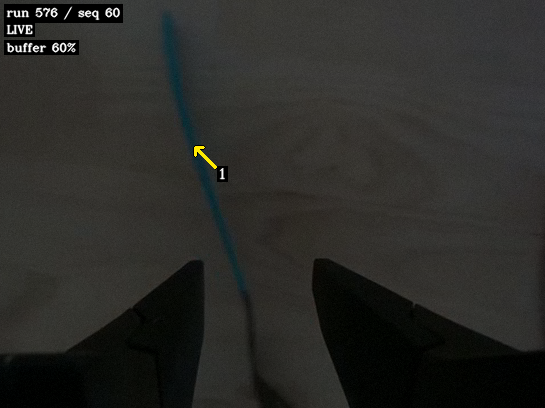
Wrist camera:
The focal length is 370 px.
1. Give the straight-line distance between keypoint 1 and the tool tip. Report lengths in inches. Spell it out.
Two inches.
